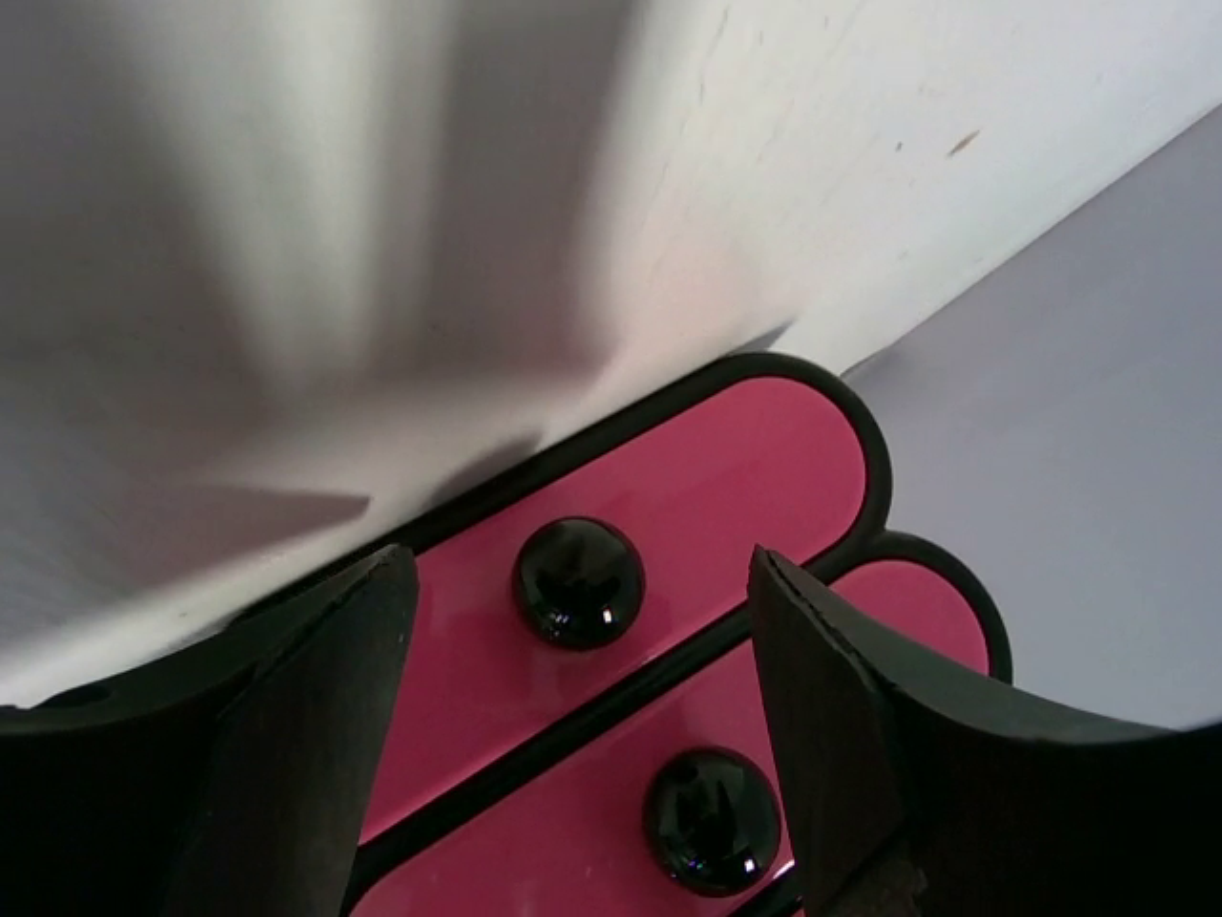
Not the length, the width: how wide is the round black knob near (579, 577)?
Around 2.9cm.
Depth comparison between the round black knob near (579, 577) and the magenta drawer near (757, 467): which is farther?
The magenta drawer.
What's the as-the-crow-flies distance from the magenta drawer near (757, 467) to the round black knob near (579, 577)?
Around 6.1cm.
